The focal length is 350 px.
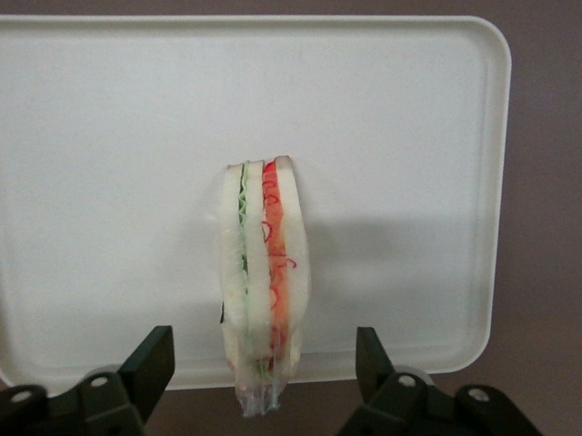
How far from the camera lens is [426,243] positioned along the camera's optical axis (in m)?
0.268

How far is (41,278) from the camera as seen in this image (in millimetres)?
255

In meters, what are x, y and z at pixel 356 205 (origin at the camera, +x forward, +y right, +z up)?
(0.260, 0.047, 0.013)

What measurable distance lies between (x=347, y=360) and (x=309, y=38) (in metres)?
0.241

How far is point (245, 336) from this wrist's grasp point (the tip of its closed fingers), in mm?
35

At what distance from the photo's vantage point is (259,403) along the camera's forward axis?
0.682 ft

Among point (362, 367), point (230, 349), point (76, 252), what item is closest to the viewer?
point (362, 367)

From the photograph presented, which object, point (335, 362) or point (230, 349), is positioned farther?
point (335, 362)

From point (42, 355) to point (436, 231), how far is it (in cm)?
31.3

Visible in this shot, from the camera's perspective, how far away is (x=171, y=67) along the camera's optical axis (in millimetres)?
236

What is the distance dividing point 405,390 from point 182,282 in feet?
0.646

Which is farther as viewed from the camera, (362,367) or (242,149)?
(242,149)

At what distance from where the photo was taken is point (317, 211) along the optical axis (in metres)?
0.259

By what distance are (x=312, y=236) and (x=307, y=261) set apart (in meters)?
0.057

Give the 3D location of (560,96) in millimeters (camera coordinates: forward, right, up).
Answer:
(256, 195, 92)

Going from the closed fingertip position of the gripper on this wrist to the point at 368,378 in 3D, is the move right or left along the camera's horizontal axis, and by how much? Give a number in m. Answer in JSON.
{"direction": "right", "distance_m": 0.039}

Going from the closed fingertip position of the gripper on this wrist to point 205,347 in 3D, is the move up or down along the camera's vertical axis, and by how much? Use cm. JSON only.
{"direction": "down", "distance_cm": 4.4}

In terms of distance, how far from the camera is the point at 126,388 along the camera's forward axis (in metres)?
0.114

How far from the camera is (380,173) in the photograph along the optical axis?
0.842ft

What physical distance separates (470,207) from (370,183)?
0.080 meters

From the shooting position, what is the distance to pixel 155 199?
250 millimetres

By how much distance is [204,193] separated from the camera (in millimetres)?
252

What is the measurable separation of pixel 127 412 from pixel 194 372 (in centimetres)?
20.2

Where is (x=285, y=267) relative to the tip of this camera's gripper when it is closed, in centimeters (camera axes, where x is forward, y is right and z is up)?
(3.8, 0.7, 2.7)

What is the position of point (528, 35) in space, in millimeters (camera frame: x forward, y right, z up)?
(247, 165, 131)

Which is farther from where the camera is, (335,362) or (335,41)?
(335,362)

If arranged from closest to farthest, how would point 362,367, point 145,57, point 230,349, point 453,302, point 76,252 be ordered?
point 362,367, point 230,349, point 145,57, point 76,252, point 453,302
